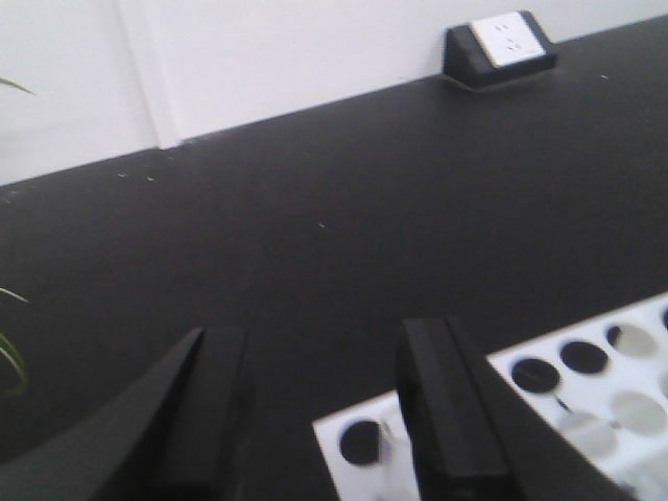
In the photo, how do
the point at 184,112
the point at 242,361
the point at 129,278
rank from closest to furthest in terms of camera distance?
the point at 242,361, the point at 129,278, the point at 184,112

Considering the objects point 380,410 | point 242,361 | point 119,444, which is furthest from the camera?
point 380,410

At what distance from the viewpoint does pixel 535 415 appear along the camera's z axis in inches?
3.20

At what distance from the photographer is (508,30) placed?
2.538ft

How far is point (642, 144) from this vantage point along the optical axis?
1.933 feet

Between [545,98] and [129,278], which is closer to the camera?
[129,278]

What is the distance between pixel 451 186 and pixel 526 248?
0.120m

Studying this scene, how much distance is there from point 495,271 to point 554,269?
0.161 ft

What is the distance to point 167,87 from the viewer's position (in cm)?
66.3

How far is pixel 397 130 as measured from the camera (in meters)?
0.671

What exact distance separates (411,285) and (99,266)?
0.977 ft

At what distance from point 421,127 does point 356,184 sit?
154 mm

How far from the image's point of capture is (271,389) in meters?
0.369

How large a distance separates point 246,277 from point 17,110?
14.51 inches

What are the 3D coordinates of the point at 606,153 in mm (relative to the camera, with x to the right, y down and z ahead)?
(317, -83, 580)

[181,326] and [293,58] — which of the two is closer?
[181,326]

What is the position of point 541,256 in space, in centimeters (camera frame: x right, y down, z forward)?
(19.2, 2.4, 45.7)

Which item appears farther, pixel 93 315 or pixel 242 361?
pixel 93 315

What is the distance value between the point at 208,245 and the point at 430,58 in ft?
1.599

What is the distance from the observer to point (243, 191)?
0.588 m

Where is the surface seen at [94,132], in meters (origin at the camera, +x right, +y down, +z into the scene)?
(-0.289, -0.122, 0.657)

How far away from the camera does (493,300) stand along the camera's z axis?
0.420m

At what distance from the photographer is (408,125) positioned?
680mm
